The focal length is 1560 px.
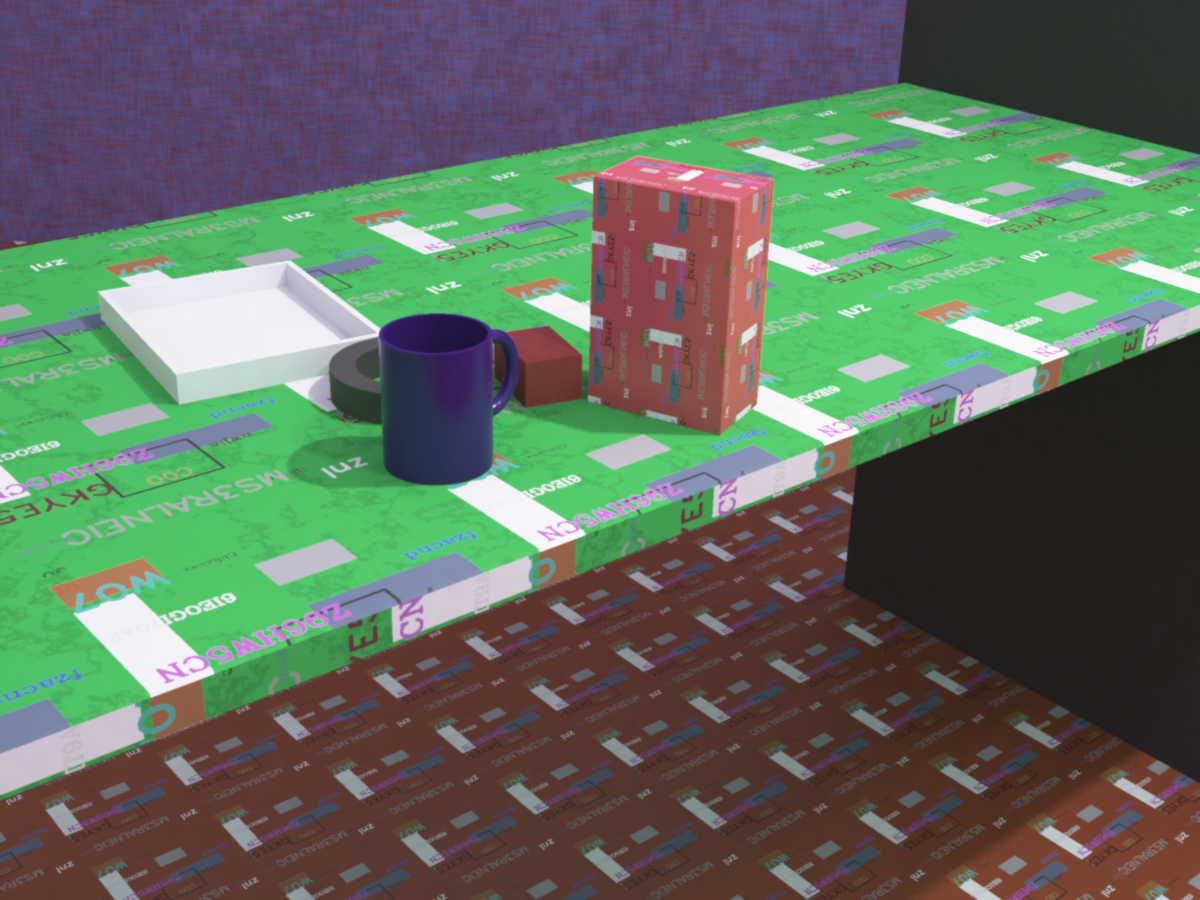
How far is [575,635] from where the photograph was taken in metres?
2.33

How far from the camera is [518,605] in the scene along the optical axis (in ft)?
7.88

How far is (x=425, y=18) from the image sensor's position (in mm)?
3693

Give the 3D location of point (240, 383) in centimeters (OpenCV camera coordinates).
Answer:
(-26.1, -4.8, 113.0)

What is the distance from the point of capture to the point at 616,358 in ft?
3.63

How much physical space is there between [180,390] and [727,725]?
3.955 ft

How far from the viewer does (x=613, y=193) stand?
1056 mm

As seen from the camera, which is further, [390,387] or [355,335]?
[355,335]

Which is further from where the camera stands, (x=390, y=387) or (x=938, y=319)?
(x=938, y=319)

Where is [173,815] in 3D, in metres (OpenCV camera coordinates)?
(-0.529, 0.454, 1.934)

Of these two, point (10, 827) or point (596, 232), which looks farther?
point (10, 827)

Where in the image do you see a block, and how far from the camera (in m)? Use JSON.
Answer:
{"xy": [543, 367], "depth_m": 1.113}

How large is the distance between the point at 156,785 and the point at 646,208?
1259 mm

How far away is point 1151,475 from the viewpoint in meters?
1.98

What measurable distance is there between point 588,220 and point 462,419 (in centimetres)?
57.7

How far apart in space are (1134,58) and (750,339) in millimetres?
998

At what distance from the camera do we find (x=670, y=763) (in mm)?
2054

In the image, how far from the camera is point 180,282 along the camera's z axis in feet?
4.18

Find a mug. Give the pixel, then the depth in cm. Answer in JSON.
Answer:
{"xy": [441, 396], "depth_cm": 98.0}
